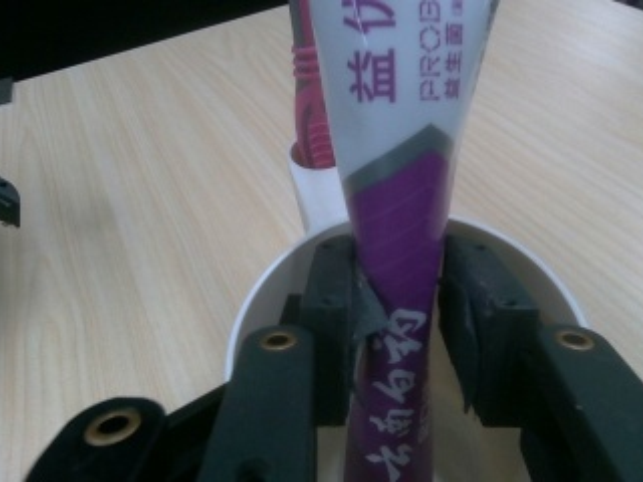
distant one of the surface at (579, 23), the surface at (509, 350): the surface at (579, 23)
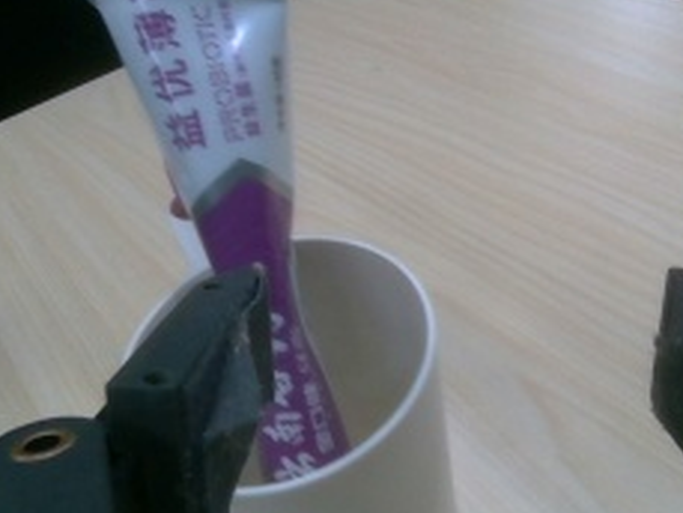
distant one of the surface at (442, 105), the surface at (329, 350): the surface at (442, 105)
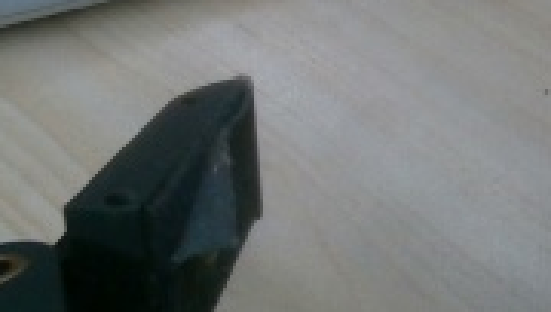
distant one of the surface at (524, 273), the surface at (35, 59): the surface at (35, 59)
